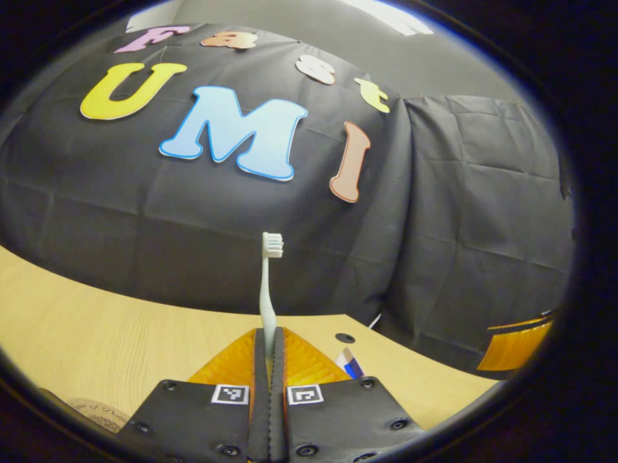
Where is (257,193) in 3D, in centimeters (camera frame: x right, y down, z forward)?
(-14.5, -12.5, 56.4)

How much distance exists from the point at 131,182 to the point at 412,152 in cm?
121.8

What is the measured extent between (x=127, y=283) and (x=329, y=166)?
2.486ft

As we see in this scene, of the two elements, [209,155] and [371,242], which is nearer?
[209,155]

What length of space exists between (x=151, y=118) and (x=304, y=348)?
0.692 metres

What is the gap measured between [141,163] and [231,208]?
11.97 inches

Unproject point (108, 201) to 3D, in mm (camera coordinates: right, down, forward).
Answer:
(-510, -97, 338)

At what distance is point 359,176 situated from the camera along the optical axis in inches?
30.19

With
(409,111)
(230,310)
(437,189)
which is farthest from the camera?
(409,111)

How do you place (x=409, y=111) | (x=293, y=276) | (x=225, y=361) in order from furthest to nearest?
(x=409, y=111), (x=293, y=276), (x=225, y=361)

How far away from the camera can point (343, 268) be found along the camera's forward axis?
0.760 meters

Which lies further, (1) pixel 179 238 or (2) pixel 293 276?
(2) pixel 293 276

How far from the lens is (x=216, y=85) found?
18.54 inches

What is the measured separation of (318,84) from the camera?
0.667 meters

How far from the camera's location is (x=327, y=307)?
74.2 cm

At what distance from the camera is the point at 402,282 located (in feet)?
2.772

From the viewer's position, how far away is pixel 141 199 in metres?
0.397

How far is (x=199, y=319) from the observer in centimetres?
38.5

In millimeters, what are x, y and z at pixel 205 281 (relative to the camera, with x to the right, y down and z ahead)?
(-282, 158, 500)

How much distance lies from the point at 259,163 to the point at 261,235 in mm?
239

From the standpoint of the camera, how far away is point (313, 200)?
664mm

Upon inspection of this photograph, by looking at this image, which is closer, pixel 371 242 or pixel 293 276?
pixel 293 276

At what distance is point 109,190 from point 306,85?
0.825 metres
